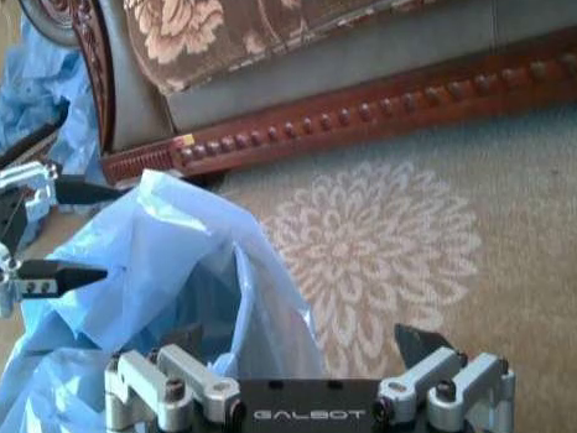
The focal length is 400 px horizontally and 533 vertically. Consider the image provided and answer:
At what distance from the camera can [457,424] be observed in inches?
4.86

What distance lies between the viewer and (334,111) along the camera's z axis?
2.537 ft

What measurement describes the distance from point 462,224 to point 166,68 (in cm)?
57.1

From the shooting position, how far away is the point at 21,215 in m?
0.338

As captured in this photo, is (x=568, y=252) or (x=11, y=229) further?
(x=568, y=252)

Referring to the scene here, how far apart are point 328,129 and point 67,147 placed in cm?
90.4

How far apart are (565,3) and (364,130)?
332 millimetres

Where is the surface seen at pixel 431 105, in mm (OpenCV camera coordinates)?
(247, -145, 703)

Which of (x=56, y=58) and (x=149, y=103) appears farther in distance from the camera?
(x=56, y=58)

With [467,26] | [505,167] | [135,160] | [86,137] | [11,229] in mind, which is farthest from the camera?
[86,137]

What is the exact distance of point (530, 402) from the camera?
17.42 inches

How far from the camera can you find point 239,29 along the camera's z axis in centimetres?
67.5

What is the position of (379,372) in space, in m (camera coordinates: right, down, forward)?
(0.117, 0.152, 0.531)

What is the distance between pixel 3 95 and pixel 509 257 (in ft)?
5.455

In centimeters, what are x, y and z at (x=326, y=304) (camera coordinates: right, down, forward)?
(5.9, 10.5, 64.7)

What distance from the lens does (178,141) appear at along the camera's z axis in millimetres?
928

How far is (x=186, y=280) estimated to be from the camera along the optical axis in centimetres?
33.8

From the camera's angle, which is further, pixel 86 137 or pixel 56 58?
pixel 56 58

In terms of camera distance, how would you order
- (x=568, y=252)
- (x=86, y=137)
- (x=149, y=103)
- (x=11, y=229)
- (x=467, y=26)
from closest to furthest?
(x=11, y=229) → (x=568, y=252) → (x=467, y=26) → (x=149, y=103) → (x=86, y=137)

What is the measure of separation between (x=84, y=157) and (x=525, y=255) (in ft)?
3.717

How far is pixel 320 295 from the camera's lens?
0.669 metres

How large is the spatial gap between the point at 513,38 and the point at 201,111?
604mm

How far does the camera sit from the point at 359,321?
23.71 inches
